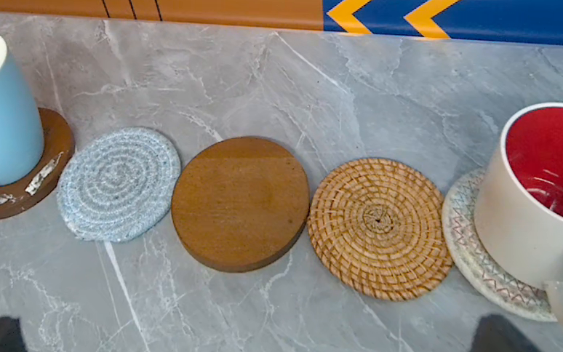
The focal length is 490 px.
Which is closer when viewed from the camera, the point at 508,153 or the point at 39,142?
the point at 508,153

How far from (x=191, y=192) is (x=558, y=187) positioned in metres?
0.272

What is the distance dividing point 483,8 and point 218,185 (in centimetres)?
31.9

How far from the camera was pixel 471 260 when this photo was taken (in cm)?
36.0

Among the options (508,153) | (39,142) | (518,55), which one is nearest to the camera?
(508,153)

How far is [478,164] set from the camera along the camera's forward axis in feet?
1.359

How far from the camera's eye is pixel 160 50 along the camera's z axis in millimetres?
521

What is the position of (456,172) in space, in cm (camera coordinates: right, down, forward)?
(13.9, -0.7, 41.1)

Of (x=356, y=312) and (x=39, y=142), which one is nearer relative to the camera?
(x=356, y=312)

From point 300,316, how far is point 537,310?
150 mm

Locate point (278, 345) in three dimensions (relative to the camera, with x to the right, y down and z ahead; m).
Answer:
(-0.003, 0.098, 0.351)

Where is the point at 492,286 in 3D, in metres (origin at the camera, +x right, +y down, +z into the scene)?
(0.136, 0.062, 0.351)

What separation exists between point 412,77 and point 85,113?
32.2cm

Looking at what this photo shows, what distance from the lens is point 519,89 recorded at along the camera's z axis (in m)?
0.454

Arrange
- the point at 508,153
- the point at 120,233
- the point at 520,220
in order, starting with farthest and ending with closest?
the point at 120,233
the point at 508,153
the point at 520,220

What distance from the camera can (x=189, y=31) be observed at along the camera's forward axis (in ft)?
1.753

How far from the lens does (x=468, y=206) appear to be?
38.2 centimetres

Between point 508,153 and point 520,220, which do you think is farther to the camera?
point 508,153

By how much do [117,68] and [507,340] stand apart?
19.17 inches

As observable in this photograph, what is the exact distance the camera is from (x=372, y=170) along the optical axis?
0.410 metres

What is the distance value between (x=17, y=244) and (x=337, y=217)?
0.255 m

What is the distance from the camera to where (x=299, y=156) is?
430 mm

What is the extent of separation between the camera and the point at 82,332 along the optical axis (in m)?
0.364
